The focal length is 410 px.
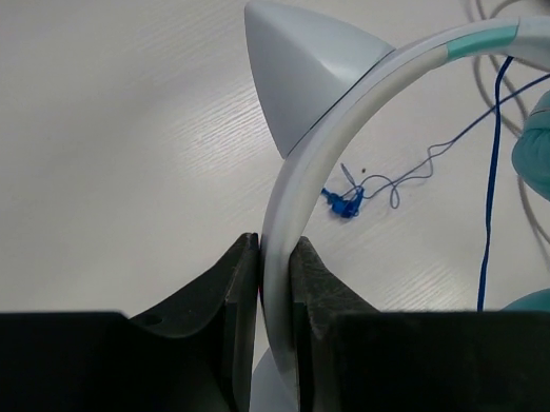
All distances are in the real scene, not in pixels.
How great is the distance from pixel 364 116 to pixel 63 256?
29.5 cm

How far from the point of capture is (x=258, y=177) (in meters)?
0.361

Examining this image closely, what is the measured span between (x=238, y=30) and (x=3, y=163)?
0.227 metres

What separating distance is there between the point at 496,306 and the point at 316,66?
0.348 m

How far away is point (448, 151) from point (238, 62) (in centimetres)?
21.5

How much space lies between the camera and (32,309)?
1.065 feet

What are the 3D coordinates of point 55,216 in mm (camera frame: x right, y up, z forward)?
(-175, -8, 335)

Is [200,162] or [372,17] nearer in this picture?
[200,162]

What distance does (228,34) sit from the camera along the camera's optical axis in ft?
1.226

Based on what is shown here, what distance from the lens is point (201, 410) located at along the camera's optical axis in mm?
64

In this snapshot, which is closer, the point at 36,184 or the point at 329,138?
the point at 329,138

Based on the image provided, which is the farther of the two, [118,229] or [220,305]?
[118,229]

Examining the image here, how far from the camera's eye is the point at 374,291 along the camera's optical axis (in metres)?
0.363

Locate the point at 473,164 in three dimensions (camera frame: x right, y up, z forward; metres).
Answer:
(0.193, 0.040, 0.391)

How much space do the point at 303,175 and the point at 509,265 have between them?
1.137 ft

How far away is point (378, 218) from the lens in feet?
1.218

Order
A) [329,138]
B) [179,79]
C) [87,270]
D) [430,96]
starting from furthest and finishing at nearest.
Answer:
[430,96] > [179,79] > [87,270] > [329,138]

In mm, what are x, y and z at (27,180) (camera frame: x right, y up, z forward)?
(-198, 20, 335)

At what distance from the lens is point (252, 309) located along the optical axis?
0.119m

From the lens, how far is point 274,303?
123 millimetres

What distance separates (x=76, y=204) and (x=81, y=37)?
0.477ft

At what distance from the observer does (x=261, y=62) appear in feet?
0.441

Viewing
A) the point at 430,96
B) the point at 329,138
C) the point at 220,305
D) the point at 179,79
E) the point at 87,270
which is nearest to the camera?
the point at 220,305
